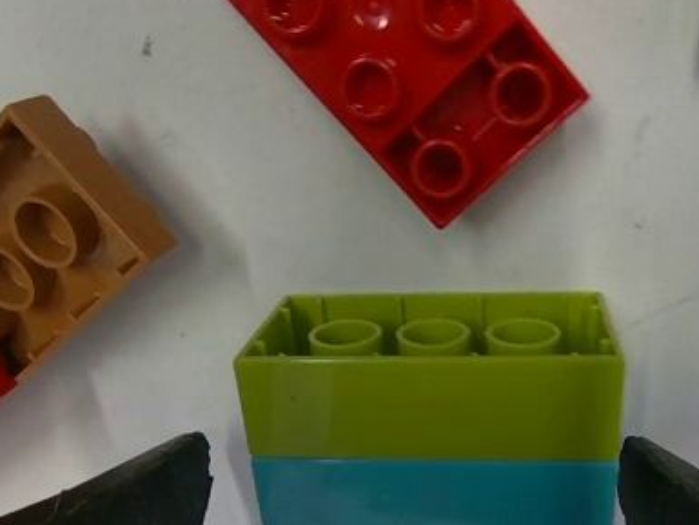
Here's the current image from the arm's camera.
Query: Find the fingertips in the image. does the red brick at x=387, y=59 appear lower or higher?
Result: Higher.
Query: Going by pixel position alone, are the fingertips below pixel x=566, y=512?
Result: Nope.
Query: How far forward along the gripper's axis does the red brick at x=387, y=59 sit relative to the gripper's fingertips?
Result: Roughly 2.2 centimeters.
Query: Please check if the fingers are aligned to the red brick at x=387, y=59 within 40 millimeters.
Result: Nope.
